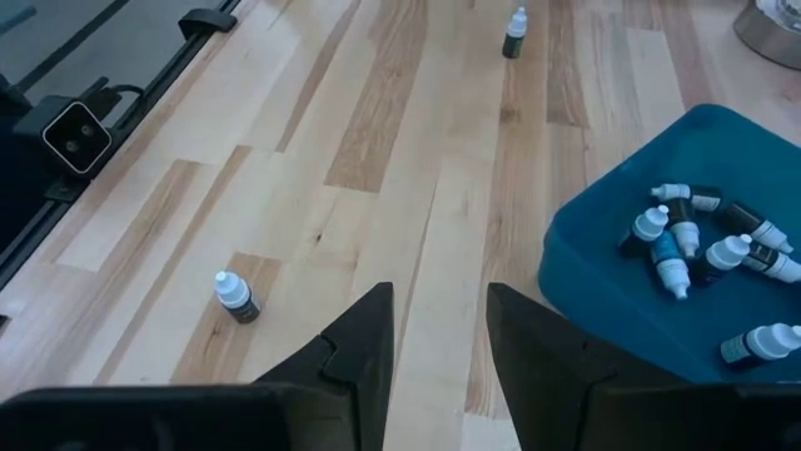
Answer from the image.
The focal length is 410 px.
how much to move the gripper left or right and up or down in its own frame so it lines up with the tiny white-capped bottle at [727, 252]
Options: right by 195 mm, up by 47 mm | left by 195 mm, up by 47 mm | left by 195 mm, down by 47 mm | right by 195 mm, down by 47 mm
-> right by 195 mm, down by 47 mm
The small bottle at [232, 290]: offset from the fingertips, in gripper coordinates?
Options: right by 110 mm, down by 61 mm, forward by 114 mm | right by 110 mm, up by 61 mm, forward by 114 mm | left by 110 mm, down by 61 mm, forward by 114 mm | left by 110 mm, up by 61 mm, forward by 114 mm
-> left by 110 mm, down by 61 mm, forward by 114 mm
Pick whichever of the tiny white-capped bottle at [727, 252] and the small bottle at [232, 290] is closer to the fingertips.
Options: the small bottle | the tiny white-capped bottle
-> the small bottle
